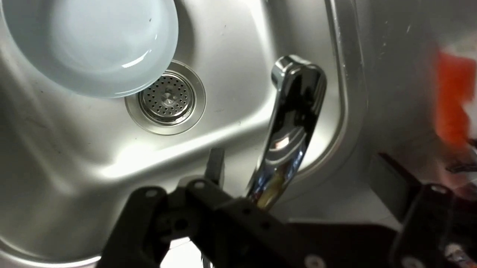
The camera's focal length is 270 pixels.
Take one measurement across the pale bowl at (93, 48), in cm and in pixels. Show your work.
True size ≈ 18.6 cm
Opposite edges: (19, 48), (175, 48)
Size in pixels = 175 − 19 = 156 px
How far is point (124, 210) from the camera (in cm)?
9.7
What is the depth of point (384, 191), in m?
0.144
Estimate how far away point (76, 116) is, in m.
0.407
